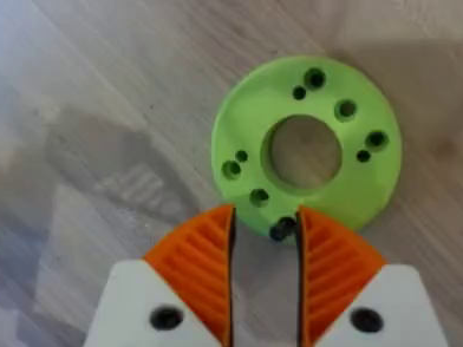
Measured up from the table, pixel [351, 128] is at 0.8 in.
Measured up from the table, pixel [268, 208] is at 0.7 in.
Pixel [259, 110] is 0.7 in above the table.
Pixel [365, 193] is 0.7 in above the table.
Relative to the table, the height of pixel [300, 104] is 0.8 in.
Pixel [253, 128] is 0.7 in above the table.
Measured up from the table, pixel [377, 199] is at 0.7 in.
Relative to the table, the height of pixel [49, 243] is 0.0 in.
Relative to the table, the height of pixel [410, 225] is 0.0 in.
